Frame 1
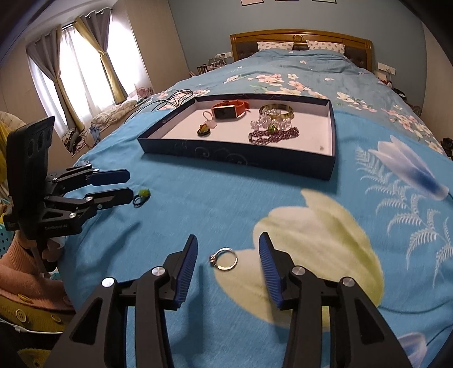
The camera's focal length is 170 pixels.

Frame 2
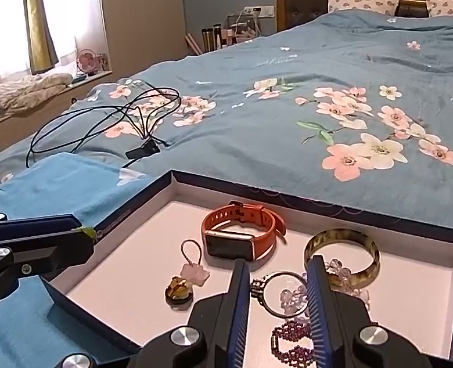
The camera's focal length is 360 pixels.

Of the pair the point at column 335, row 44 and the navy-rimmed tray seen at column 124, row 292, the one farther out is the point at column 335, row 44.
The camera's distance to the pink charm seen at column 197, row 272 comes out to 27.7cm.
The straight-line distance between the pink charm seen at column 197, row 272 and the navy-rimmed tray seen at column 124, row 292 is 6.4cm.
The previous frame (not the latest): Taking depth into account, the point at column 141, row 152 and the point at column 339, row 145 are 32.1cm apart.
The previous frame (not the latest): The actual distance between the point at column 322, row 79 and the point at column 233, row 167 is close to 98.0cm.
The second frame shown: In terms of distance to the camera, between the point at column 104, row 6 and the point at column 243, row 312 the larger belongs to the point at column 104, row 6.
